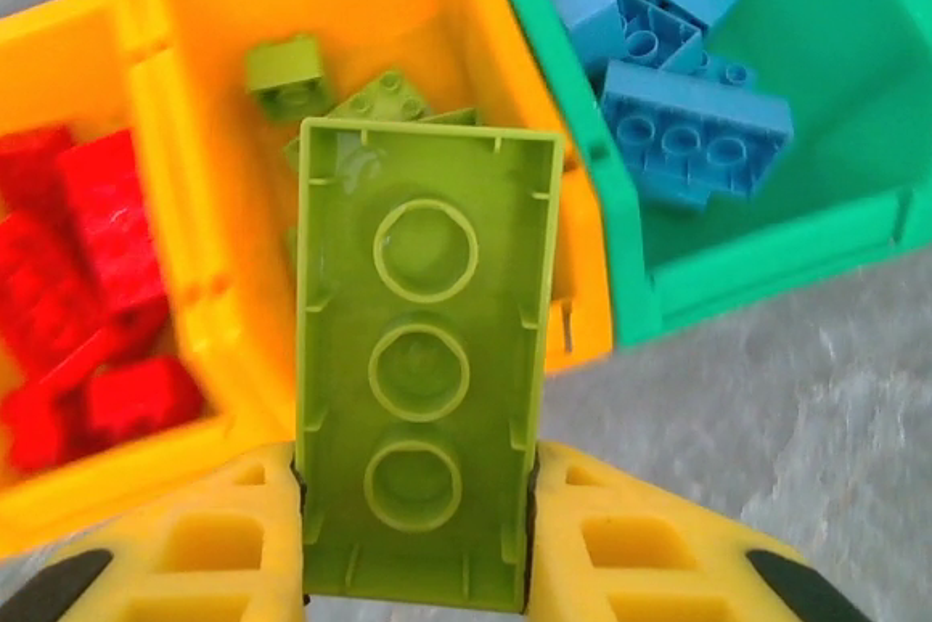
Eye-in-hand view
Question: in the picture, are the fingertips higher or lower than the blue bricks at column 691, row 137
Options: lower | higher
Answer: lower

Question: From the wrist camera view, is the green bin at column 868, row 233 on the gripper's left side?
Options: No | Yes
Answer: No

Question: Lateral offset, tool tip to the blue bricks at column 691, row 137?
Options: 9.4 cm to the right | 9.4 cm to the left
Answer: 9.4 cm to the right

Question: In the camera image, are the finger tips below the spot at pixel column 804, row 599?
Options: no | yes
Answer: no

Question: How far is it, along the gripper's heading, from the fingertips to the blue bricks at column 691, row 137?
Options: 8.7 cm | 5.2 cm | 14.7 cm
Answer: 14.7 cm

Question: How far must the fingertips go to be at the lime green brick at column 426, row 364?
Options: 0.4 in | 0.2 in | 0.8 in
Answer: 0.8 in

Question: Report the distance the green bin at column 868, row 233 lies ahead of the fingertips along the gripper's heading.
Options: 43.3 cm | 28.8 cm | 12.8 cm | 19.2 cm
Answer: 12.8 cm

